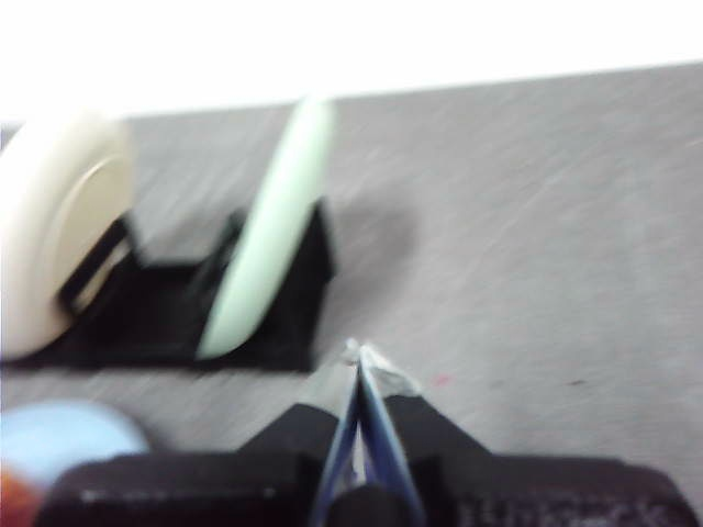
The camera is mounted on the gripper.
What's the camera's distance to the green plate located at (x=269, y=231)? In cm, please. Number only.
26.3
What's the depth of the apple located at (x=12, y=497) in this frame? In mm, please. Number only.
250
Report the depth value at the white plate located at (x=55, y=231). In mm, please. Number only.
321
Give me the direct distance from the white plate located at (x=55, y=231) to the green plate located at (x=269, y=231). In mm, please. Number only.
159
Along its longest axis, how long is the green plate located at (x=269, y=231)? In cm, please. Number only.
17.5
